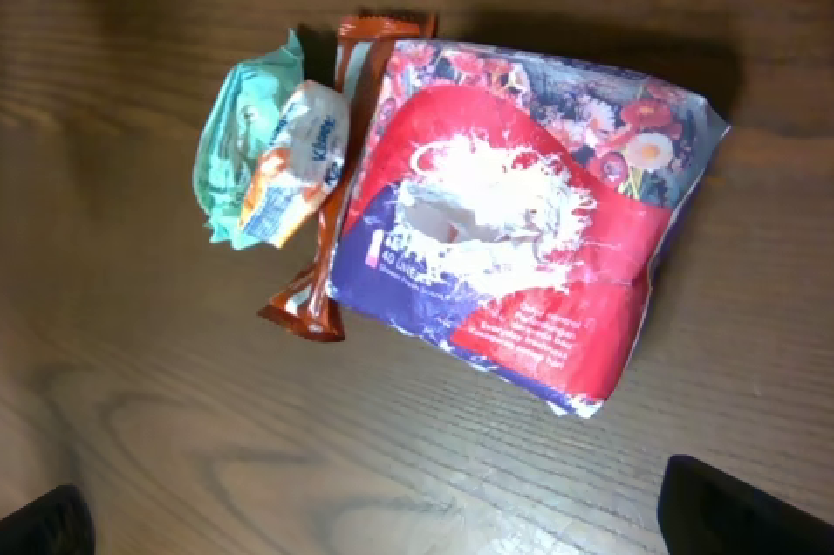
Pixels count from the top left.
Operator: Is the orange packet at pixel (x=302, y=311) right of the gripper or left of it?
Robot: left
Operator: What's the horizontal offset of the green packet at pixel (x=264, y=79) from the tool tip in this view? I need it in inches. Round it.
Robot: left by 2 in
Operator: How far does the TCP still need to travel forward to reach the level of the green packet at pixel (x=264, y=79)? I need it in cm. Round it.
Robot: approximately 23 cm
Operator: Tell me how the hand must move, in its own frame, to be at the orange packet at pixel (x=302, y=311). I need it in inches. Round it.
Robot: left by 1 in / down by 2 in / forward by 8 in
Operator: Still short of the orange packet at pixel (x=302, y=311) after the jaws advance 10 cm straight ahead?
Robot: yes
